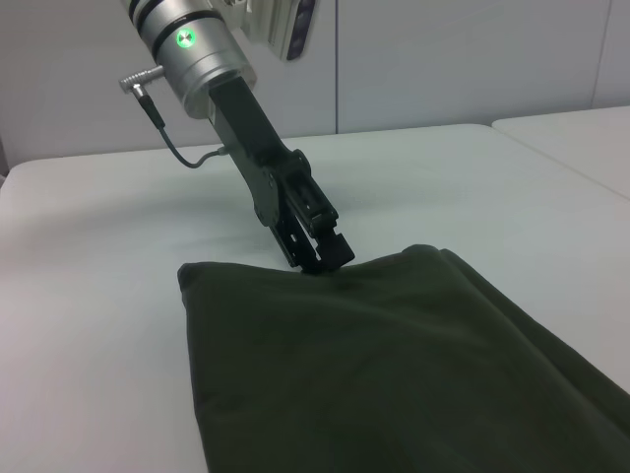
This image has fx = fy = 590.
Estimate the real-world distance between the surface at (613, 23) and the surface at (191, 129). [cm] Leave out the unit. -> 59.2
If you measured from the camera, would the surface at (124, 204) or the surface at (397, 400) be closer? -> surface at (397, 400)
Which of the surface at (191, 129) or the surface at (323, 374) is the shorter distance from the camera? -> surface at (323, 374)
